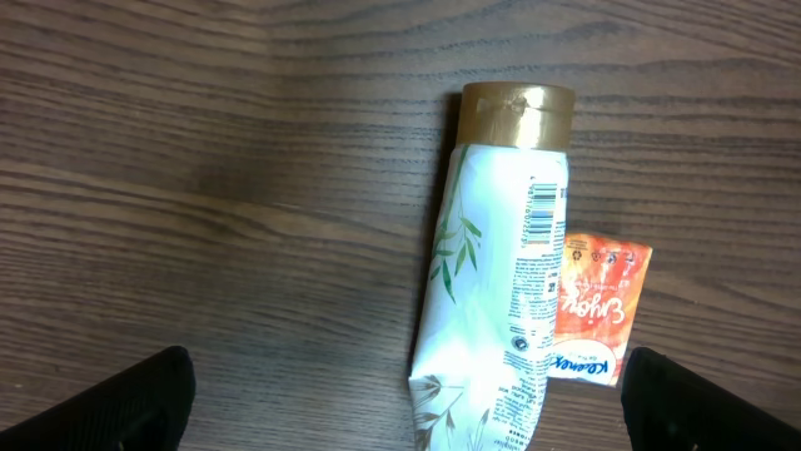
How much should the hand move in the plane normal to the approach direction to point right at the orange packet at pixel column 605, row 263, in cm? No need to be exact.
Move the gripper 10 centimetres to the right and 3 centimetres down.
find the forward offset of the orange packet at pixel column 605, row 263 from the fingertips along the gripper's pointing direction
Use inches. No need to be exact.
It's 4 inches.
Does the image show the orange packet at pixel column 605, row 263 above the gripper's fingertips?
Yes.
